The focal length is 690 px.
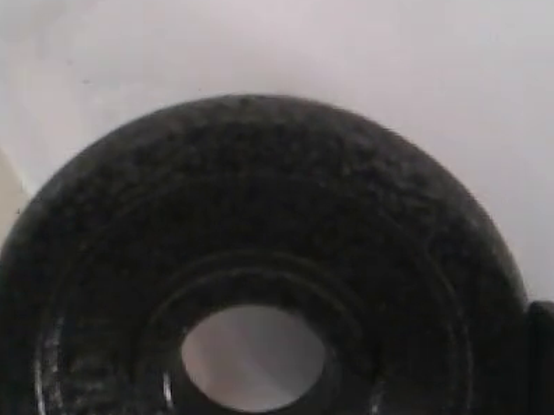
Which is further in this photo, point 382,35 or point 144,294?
point 382,35

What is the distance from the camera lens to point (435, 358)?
10.7 cm

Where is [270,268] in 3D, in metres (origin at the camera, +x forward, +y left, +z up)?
(0.105, 0.001, -0.009)

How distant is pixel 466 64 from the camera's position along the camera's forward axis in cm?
13.2

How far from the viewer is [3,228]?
0.177 metres

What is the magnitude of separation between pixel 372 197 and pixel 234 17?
66mm

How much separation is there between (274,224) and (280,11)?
61mm

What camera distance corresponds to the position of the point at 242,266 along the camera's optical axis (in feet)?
0.343

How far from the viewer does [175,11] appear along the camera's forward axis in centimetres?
15.3

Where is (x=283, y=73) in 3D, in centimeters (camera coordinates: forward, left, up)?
(14.6, -0.1, 2.9)

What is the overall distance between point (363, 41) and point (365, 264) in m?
0.055

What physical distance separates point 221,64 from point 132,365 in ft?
0.234

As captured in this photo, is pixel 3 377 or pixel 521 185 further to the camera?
pixel 521 185

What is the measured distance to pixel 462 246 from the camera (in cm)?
10.4

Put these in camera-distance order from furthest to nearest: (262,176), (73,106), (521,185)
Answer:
(73,106)
(521,185)
(262,176)

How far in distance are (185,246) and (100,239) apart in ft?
0.042

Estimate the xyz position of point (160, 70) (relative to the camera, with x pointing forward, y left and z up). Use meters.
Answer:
(0.156, 0.027, 0.031)

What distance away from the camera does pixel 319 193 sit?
10.1 cm

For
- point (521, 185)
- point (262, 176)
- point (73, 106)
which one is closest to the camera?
point (262, 176)

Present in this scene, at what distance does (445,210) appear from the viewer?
10.3cm

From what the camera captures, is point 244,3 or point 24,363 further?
point 244,3

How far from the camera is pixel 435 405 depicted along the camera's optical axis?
0.356 feet

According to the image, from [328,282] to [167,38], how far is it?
0.253ft
